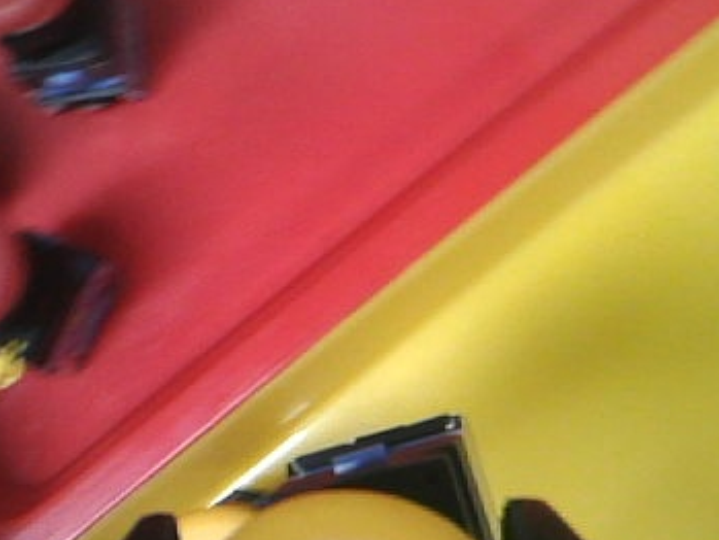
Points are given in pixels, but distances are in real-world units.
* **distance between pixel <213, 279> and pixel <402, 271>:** 7cm.
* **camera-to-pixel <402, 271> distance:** 28cm.
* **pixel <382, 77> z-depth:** 32cm.
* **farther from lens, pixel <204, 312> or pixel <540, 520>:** Pixel <204, 312>.
